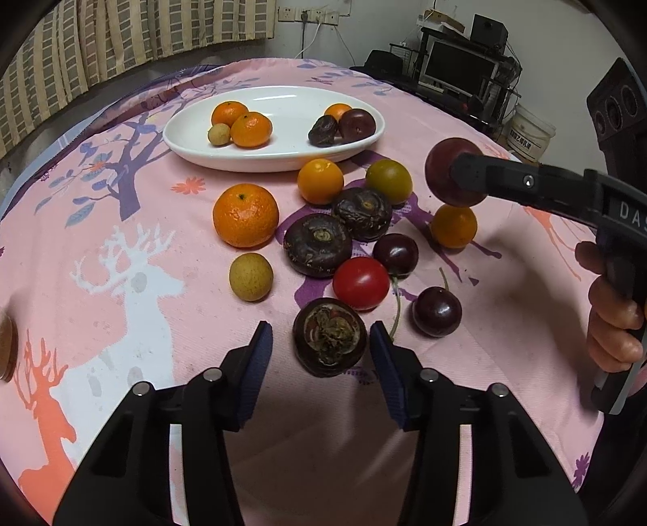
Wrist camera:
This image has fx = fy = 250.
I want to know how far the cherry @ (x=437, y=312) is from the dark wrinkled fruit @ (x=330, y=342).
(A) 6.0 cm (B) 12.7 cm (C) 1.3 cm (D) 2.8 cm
A
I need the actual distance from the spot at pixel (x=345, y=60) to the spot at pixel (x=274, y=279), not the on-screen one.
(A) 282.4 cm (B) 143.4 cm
B
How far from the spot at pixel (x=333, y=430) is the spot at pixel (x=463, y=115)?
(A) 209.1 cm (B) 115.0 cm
B
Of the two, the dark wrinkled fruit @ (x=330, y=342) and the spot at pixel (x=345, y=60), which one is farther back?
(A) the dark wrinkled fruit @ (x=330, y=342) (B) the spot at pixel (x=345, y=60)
B
